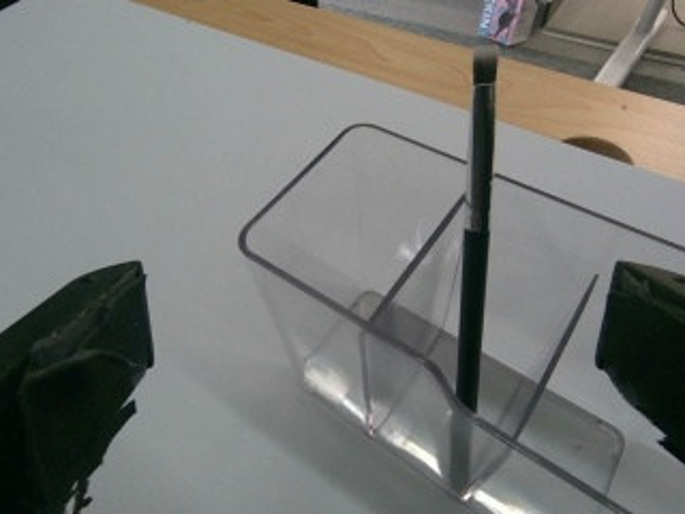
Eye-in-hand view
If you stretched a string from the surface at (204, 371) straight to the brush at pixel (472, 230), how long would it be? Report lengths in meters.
~0.142 meters
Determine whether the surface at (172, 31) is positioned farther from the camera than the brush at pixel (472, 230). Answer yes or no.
Yes
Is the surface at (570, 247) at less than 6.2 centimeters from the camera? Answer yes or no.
No
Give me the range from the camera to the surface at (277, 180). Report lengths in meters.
~0.283 meters
